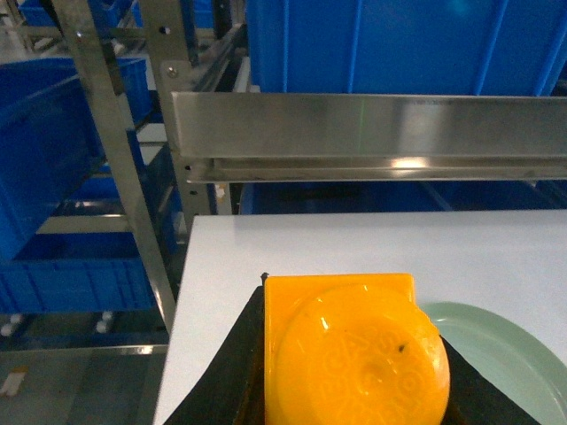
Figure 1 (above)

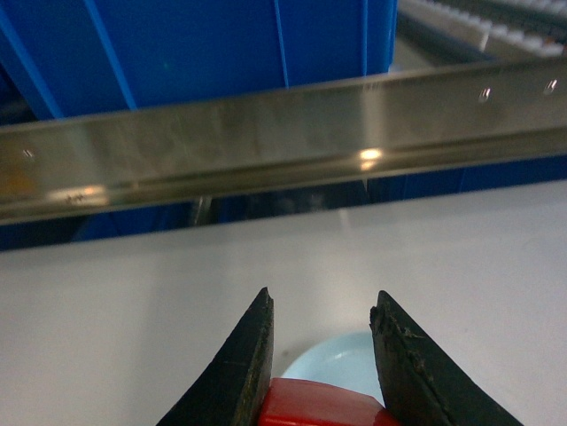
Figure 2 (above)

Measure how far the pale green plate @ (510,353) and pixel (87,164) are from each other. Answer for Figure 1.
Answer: 70.8 centimeters.
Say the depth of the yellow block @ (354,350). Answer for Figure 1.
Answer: 6.3 centimeters.
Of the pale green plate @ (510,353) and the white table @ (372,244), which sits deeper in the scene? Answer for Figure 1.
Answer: The white table.
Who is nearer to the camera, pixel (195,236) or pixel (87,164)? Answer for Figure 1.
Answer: Pixel (195,236).
